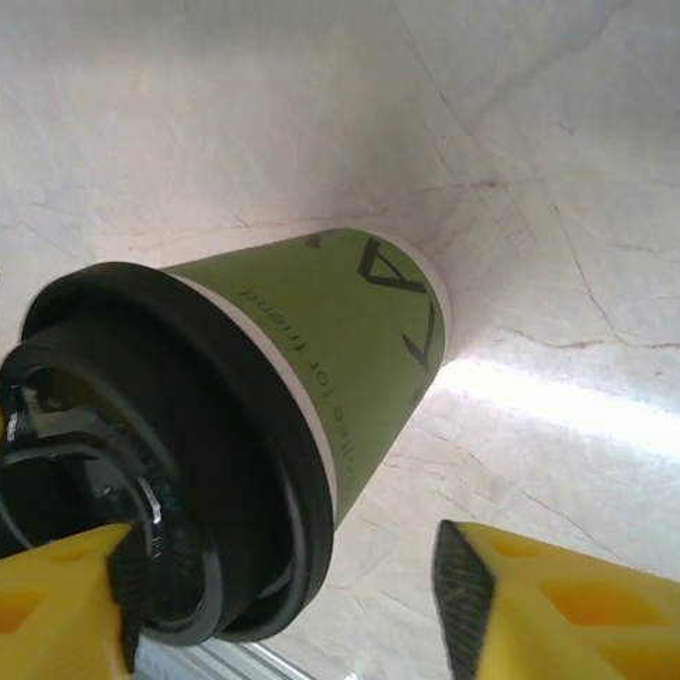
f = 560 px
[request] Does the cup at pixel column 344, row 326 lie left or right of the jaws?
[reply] right
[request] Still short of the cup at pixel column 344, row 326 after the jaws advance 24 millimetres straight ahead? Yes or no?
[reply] yes
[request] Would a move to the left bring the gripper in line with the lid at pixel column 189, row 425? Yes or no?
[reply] yes
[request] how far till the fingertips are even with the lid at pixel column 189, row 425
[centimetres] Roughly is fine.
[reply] 1 centimetre
